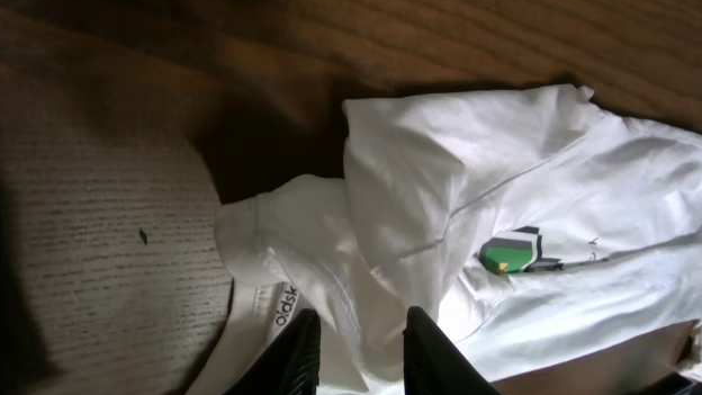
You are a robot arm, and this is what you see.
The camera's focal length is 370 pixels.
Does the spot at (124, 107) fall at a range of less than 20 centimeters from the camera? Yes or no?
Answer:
Yes
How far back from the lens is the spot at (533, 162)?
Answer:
Around 22.7 centimeters
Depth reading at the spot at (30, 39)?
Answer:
Around 12.6 centimeters
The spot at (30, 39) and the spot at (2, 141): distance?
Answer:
Around 3.7 centimeters
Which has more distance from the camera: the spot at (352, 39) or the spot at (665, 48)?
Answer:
The spot at (665, 48)
